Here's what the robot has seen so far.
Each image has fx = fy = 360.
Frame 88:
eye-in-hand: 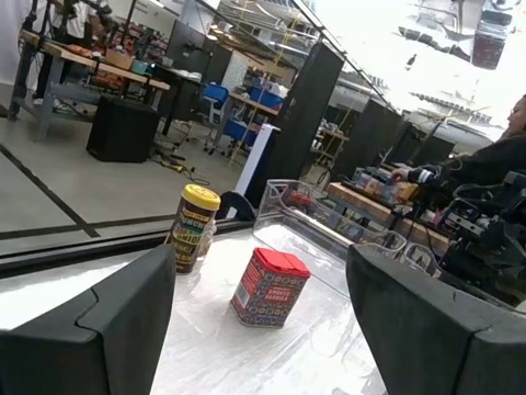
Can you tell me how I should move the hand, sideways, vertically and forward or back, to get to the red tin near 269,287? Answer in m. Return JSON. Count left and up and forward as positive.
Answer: {"left_m": -0.030, "up_m": -0.174, "forward_m": 0.247}
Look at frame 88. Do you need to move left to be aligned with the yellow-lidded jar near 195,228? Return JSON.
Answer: {"value": true}
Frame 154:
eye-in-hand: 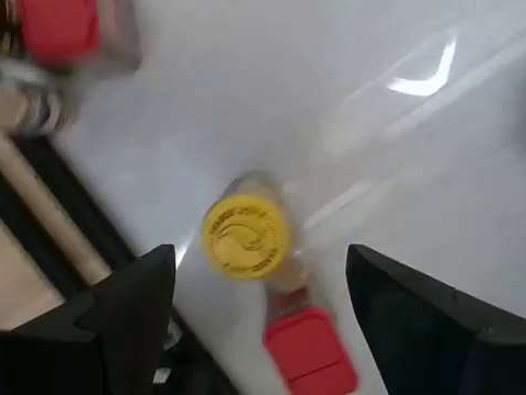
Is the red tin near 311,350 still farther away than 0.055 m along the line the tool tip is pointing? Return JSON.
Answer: {"value": true}
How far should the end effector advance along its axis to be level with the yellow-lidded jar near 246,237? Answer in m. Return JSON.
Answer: {"value_m": 0.065}
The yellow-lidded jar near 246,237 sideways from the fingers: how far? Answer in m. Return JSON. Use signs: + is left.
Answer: {"left_m": 0.004}
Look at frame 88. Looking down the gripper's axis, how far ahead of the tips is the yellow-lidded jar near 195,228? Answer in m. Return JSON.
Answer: {"value_m": 0.303}
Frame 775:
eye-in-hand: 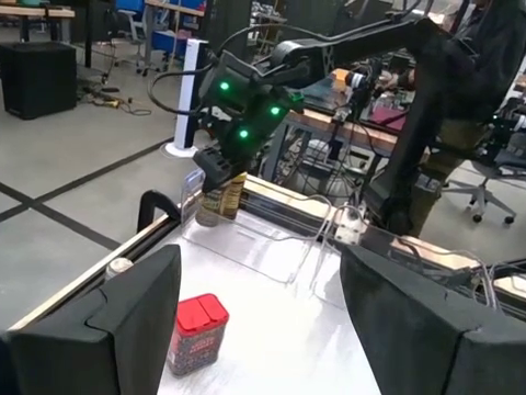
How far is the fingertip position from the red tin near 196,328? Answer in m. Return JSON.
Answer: {"value_m": 0.318}
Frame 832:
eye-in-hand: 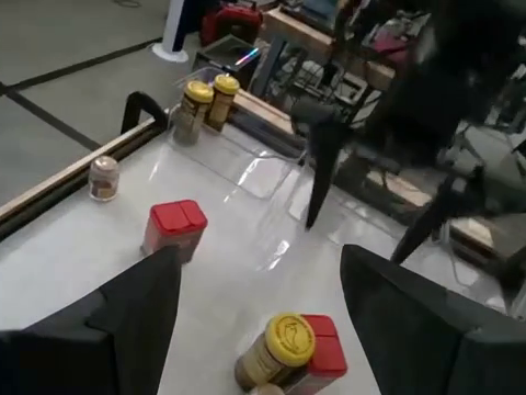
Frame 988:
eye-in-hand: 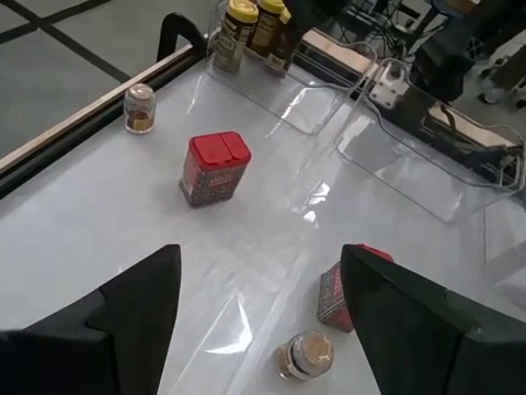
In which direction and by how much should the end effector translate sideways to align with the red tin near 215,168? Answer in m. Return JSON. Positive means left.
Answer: {"left_m": 0.030}
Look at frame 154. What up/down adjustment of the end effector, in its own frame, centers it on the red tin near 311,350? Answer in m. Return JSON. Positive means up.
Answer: {"up_m": -0.115}
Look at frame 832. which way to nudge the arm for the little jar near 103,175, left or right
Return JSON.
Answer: {"value": "left"}
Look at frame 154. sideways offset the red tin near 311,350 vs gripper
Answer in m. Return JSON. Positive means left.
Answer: {"left_m": -0.041}
